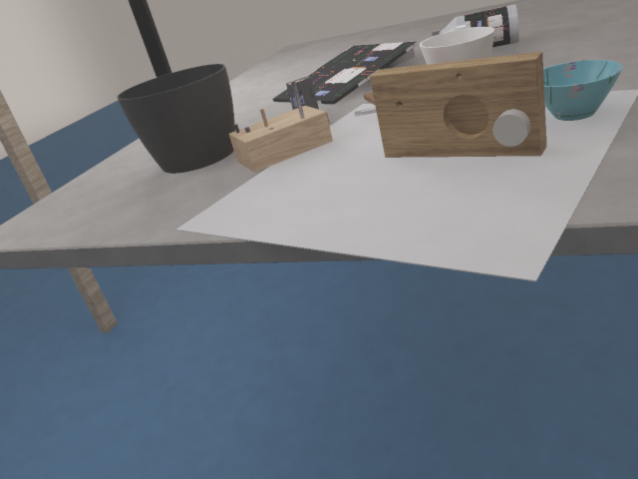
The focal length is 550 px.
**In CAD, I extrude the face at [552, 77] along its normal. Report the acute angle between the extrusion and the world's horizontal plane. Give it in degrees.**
~27°

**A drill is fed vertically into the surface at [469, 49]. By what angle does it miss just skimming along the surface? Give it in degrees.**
~13°

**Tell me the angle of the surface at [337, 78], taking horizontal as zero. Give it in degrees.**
~8°

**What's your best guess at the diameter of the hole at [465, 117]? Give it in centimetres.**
~4.8 centimeters

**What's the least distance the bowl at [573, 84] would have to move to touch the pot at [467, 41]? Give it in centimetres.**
~23.7 centimeters

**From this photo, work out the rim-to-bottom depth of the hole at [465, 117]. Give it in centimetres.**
~1.3 centimeters

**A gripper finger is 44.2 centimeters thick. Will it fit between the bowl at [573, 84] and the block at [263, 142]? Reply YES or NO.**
NO

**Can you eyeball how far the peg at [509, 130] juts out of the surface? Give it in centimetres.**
~1.5 centimeters

